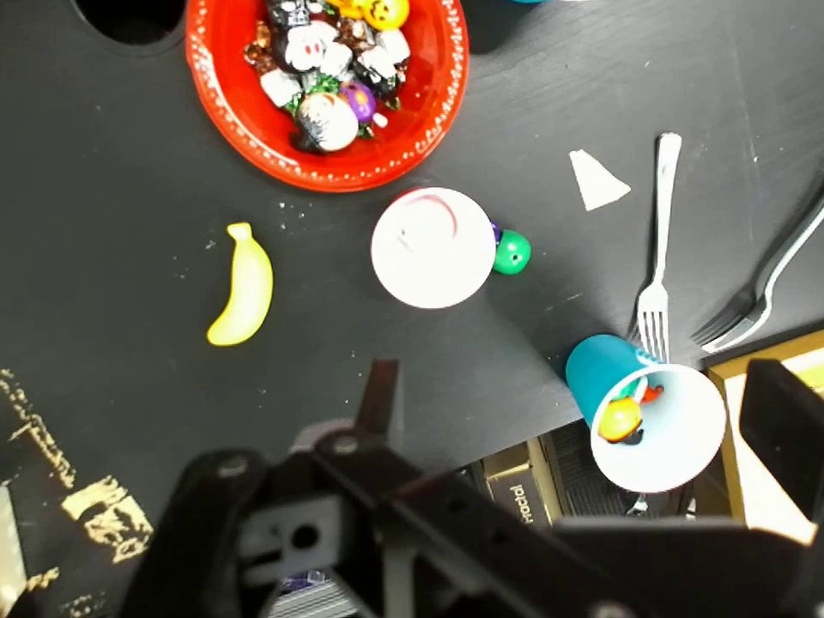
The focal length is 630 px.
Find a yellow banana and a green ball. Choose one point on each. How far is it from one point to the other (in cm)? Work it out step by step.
Yellow banana: pixel (238, 323), depth ~ 46.9 cm
Green ball: pixel (512, 251), depth ~ 48.3 cm
Gap in the image plane ~ 21.3 cm
Depth gap = 48.3 - 46.9 = 1.4 cm
Straight-line distance = sqrt(gap in the image plane**2 + depth gap**2) = sqrt(21.3**2 + 1.4**2) = 21.3 cm
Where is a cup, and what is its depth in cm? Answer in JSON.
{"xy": [650, 466], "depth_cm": 47.3}
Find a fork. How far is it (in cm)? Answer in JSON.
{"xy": [730, 333], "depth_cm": 55.4}
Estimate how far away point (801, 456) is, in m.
0.132
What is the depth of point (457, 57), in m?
0.416
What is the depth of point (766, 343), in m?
0.570
